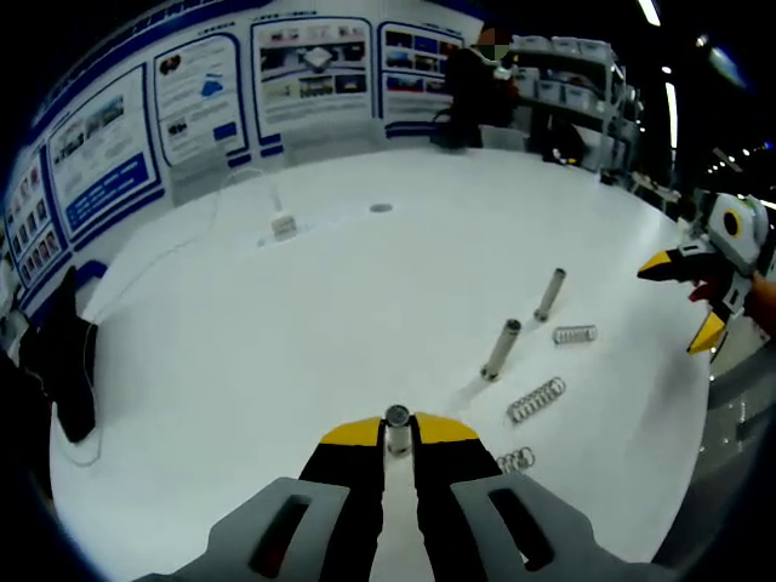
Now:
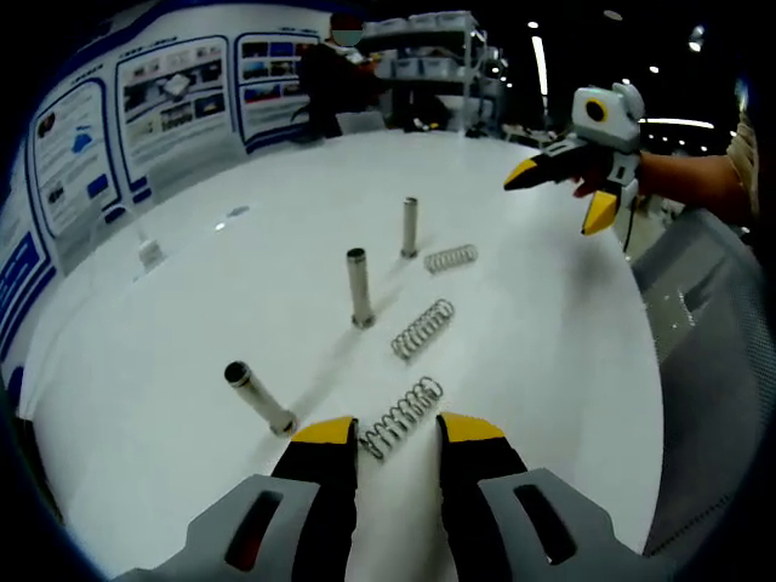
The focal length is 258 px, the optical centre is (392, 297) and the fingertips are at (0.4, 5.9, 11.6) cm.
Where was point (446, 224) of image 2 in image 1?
[576, 292]
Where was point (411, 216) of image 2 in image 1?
[556, 286]
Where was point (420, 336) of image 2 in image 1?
[532, 406]
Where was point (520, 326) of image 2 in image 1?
[607, 420]
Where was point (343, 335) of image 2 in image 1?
[471, 382]
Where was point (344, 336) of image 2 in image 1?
[472, 383]
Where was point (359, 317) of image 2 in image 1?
[489, 371]
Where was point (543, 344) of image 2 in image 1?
[618, 442]
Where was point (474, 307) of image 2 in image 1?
[580, 390]
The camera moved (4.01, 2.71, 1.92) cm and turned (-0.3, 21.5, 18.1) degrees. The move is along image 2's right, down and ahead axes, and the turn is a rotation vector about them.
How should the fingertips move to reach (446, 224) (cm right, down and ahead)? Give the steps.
In image 1: (576, 292)
Lens distortion: too large to triangulate
Estimated depth ≈ 30.3 cm
Right of the camera ≈ 6.7 cm
Down from the camera ≈ -8.9 cm
From the fingertips = (right, down, depth) − fingertips = (6.7, -8.9, 30.3) − (0.4, 5.9, 11.6) = (6.3, -14.8, 18.7) cm
Would the fingertips close on that exact spot? no
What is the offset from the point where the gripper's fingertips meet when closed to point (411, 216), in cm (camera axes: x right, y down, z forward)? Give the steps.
In image 1: (556, 286)
Lens distortion: too large to triangulate
Estimated depth ≈ 21.9 cm
Right of the camera ≈ 1.7 cm
Down from the camera ≈ -7.1 cm
From the fingertips = (right, down, depth) − fingertips = (1.7, -7.1, 21.9) − (0.4, 5.9, 11.6) = (1.3, -13.0, 10.3) cm
Would the fingertips close on that exact spot? no
